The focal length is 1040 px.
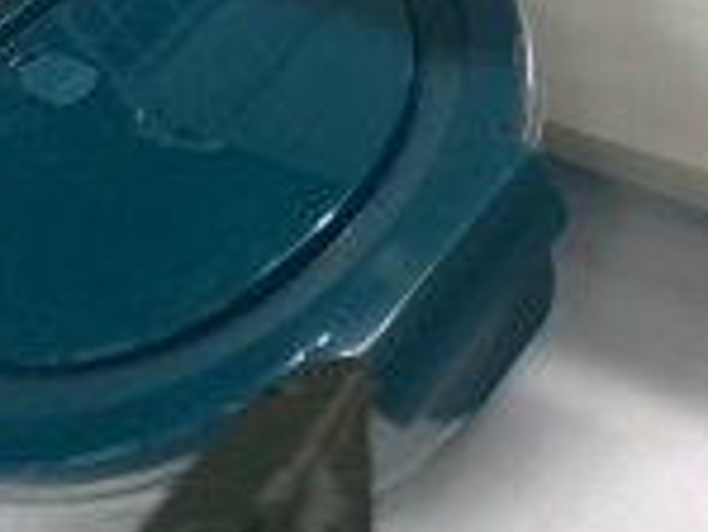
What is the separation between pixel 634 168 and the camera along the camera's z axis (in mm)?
236

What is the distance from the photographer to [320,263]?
0.567 feet

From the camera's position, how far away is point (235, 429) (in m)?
0.091

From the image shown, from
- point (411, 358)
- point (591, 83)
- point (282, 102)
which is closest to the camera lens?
point (411, 358)

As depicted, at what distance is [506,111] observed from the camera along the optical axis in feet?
0.573

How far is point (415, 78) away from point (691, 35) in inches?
3.63

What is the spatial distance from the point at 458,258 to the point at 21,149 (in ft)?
0.331

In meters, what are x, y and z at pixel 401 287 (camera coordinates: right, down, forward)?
(0.008, 0.003, 0.161)

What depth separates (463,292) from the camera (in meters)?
0.165

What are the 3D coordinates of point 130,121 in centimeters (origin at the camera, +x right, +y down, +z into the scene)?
(-4.1, -2.7, 21.4)

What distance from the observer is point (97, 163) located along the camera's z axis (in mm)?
210

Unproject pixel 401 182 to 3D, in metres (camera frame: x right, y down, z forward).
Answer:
(0.009, -0.014, 0.175)

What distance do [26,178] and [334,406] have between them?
0.138m

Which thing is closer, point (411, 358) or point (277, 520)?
point (277, 520)

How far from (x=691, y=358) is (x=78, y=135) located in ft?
0.428

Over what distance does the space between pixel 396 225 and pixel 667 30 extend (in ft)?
0.384

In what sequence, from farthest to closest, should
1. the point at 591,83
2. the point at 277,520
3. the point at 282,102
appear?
the point at 591,83
the point at 282,102
the point at 277,520

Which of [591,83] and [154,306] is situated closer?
[154,306]

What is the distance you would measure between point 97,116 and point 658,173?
11.8 centimetres

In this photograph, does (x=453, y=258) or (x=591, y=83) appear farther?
(x=591, y=83)

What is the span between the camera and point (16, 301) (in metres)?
0.197

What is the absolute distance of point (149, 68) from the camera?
222 millimetres

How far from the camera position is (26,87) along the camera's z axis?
233mm
